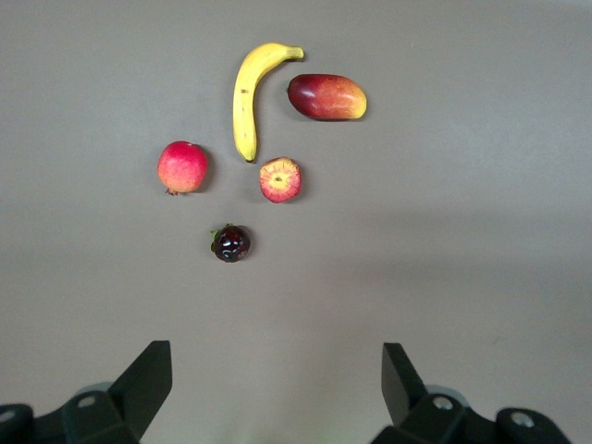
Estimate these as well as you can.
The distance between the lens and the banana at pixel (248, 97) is 55 centimeters.
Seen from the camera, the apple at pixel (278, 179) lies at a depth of 54 centimeters.
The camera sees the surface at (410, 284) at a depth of 63 centimeters.
